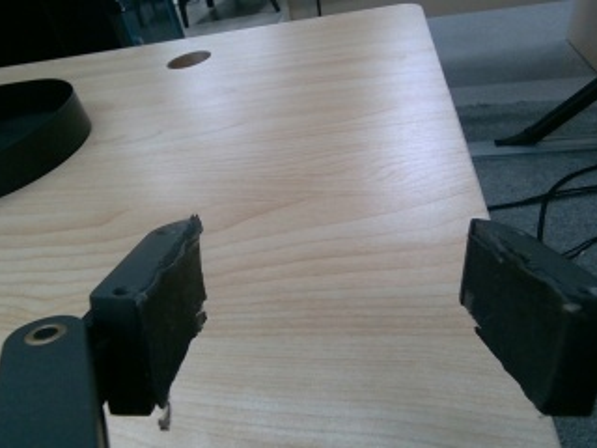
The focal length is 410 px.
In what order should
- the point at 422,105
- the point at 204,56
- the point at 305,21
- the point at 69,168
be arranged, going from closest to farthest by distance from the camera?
1. the point at 422,105
2. the point at 69,168
3. the point at 204,56
4. the point at 305,21

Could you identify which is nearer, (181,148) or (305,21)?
(181,148)

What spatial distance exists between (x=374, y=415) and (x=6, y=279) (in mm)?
203

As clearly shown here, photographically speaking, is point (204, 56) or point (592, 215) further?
point (592, 215)

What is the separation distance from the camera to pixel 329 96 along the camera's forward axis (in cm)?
31.1

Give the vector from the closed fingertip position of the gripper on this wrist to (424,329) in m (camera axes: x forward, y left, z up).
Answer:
(0.037, -0.037, -0.033)

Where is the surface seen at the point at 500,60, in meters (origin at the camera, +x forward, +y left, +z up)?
(1.739, -0.875, 0.706)

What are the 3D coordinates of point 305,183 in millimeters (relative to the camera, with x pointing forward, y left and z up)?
(231, -4, 23)

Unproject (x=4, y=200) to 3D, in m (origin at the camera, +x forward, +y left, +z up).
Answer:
(0.281, 0.205, 0.016)

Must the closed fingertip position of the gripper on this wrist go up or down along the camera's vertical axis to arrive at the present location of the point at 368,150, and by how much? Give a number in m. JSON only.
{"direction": "up", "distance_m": 0.051}

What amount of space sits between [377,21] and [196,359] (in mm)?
398

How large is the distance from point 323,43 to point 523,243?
0.371 metres

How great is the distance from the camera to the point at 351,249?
0.186m

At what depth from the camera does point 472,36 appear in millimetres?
1990

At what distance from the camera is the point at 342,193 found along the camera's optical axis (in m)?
0.219

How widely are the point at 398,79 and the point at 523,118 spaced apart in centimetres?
130.1

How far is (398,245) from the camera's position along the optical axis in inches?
7.21

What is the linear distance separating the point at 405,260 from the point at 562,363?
11.2 cm

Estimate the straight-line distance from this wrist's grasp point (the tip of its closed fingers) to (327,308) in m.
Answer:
0.059

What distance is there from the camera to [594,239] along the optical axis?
3.289ft

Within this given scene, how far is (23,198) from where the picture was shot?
0.278 m

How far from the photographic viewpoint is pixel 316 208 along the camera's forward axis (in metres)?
0.213

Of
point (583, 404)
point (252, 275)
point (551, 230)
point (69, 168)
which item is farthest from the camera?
point (551, 230)

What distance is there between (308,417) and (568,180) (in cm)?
131.3

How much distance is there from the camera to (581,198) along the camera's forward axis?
1.118 meters

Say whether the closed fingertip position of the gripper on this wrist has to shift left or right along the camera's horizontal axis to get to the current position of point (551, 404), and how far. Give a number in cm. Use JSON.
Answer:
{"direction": "right", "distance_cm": 3.3}
